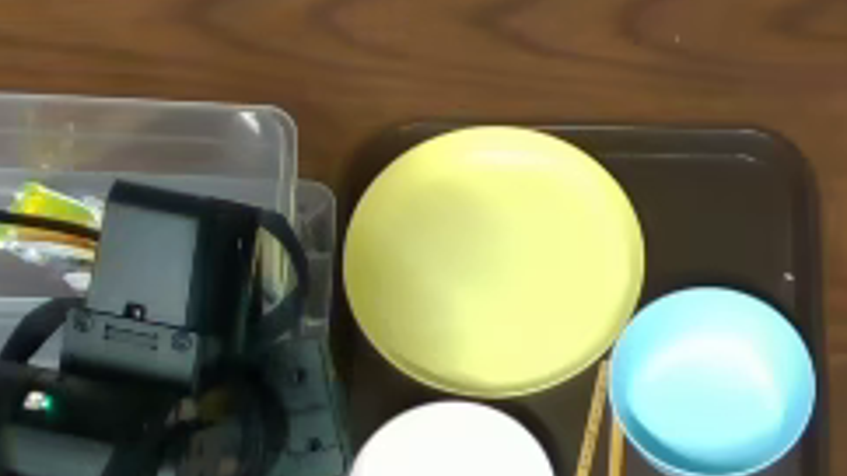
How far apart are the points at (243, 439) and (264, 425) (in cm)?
2.4
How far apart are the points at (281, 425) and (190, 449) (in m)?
0.142
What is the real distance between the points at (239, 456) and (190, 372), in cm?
7.7
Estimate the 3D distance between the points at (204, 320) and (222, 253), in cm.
2.6
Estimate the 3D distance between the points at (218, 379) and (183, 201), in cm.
9.7
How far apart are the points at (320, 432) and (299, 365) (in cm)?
3.1
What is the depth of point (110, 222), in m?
0.582
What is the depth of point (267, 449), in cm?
68.6
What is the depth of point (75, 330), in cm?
58.8
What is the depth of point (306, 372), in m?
0.703
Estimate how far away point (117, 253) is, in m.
0.583
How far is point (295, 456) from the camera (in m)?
0.708
